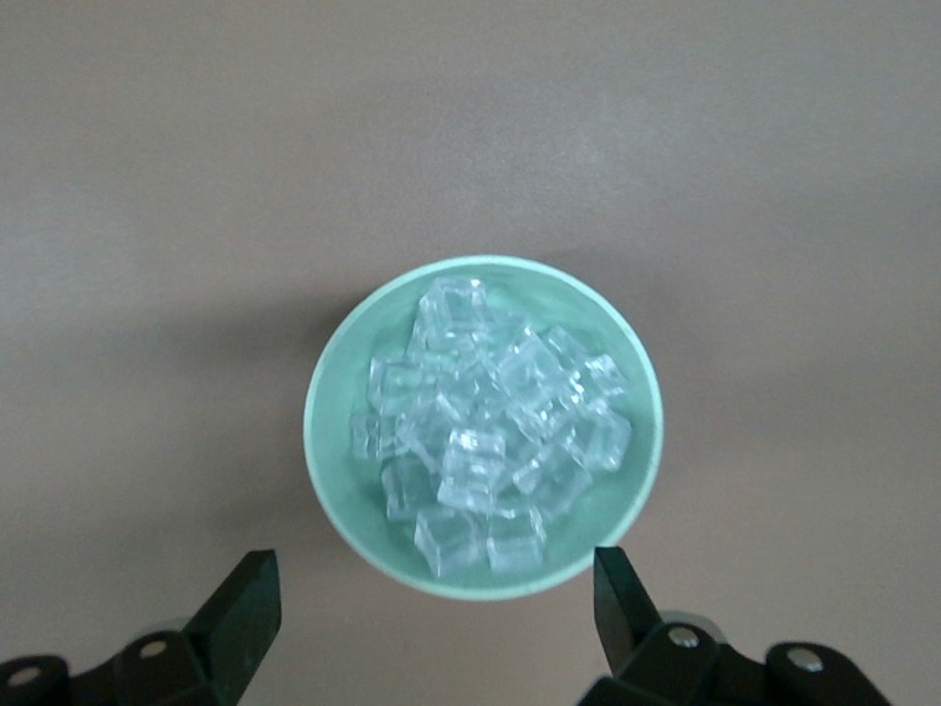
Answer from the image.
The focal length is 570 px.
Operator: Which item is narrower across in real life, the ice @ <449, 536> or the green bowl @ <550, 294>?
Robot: the ice
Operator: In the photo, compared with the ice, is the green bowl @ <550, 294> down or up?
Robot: up
